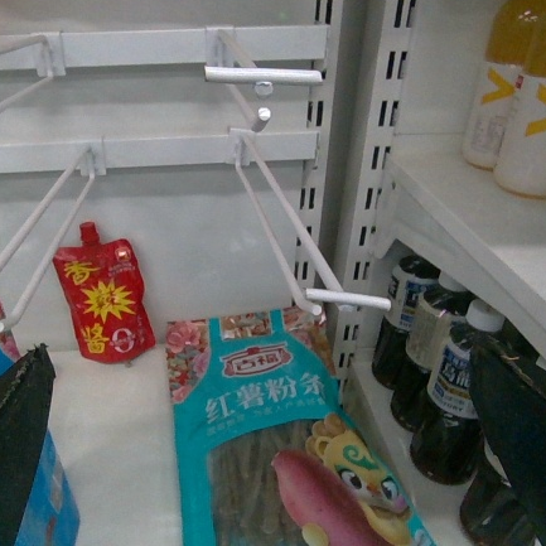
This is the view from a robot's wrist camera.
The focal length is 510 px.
> What's the fingertip-to-target distance if the target is the teal noodle packet at pixel (x=284, y=444)? Round it.
around 39 centimeters
